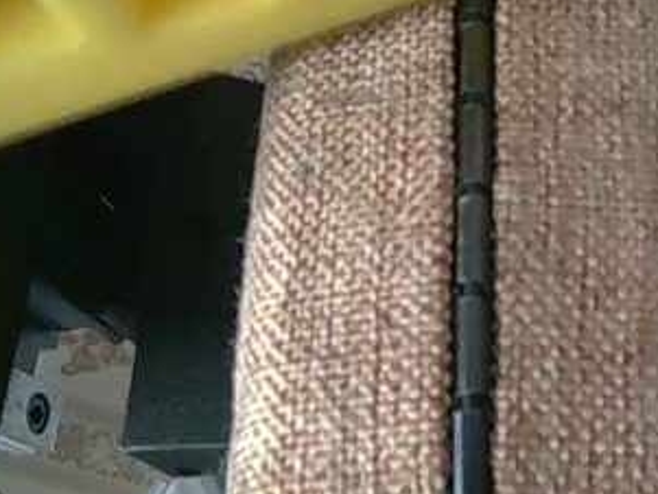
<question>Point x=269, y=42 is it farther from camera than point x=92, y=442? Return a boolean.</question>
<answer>false</answer>
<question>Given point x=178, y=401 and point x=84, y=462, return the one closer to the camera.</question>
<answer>point x=178, y=401</answer>
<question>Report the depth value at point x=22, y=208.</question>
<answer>11.6 cm</answer>
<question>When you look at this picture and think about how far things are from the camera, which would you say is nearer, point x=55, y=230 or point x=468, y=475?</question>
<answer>point x=468, y=475</answer>
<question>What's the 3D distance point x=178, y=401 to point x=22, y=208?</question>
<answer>3.3 cm</answer>
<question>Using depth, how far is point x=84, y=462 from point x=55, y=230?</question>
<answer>56.2 cm</answer>
